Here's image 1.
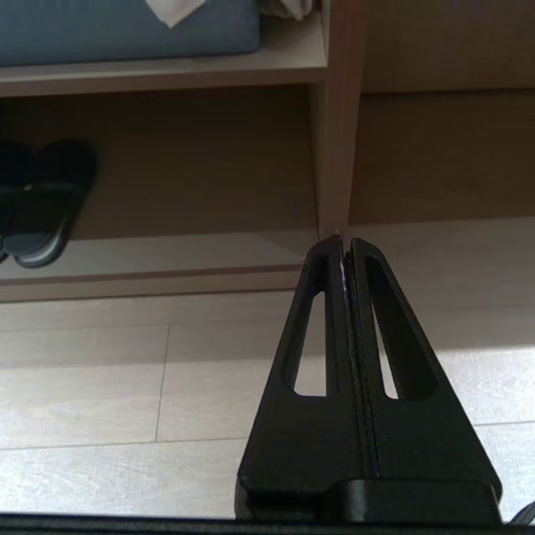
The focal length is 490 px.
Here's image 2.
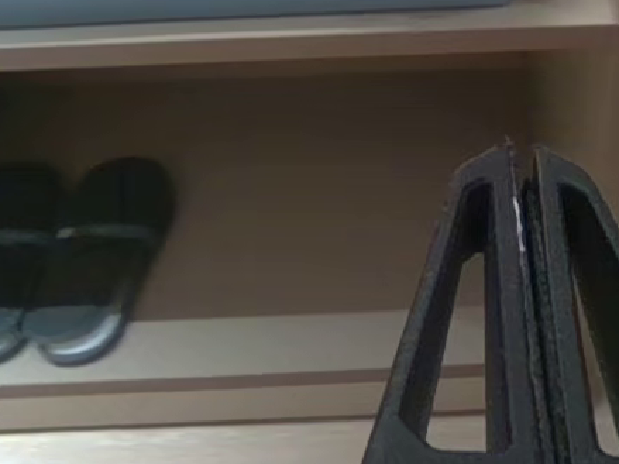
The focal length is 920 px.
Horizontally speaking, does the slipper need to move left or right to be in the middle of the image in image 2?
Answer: right
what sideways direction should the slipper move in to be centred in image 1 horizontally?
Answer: right
